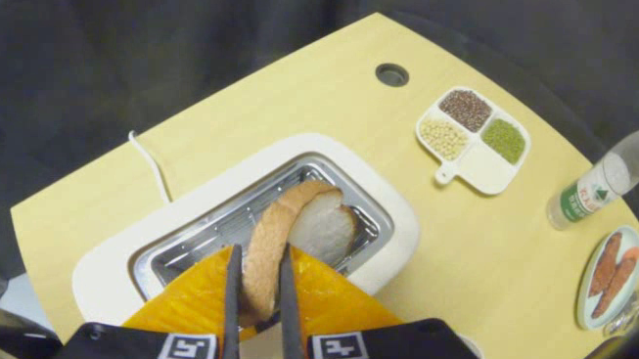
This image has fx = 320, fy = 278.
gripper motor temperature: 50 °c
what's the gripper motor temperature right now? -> the gripper motor is at 50 °c.
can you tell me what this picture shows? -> a gripper with orange fingers is holding a slice of bread over a white toaster on a light wooden table, with a divided dish, a bottle and a plate of food off to the right.
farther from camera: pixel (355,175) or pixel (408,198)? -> The farther one is pixel (408,198).
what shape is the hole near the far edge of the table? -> round, like an oval from this angle
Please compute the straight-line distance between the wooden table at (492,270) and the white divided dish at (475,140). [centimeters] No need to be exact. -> About 20 cm.
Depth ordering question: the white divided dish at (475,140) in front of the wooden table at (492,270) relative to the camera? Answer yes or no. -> no
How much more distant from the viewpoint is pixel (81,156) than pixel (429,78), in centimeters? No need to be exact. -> My estimate is 10 cm.
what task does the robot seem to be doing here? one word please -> toasting
